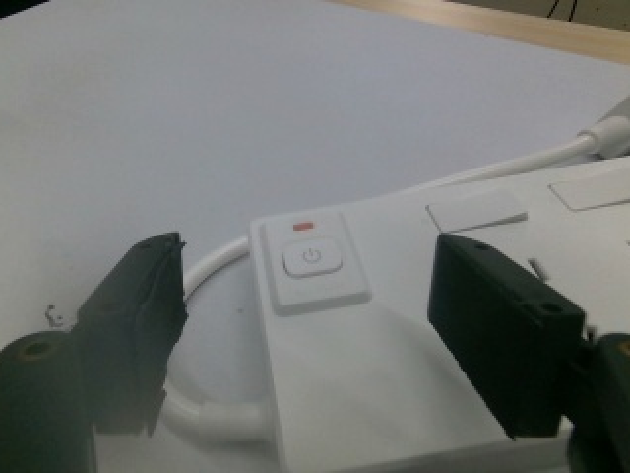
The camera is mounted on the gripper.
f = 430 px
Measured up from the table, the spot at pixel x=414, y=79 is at 0.00 metres.
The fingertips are 0.04 metres off the table.
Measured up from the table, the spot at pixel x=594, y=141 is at 0.02 metres.
